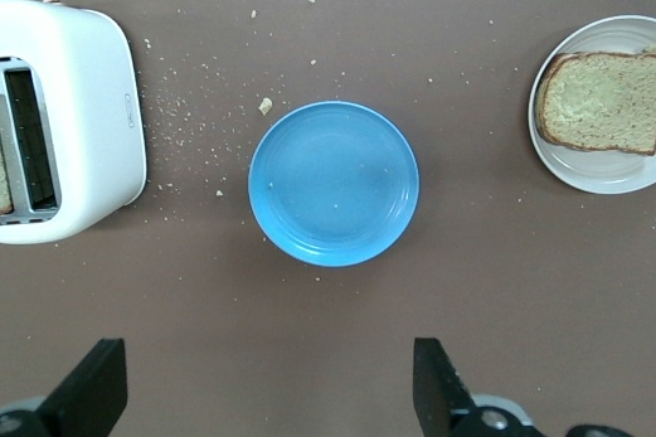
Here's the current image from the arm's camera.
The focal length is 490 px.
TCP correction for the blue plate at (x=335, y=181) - Right by 4.9 cm, then up by 0.4 cm.
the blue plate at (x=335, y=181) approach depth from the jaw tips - 42.5 cm.
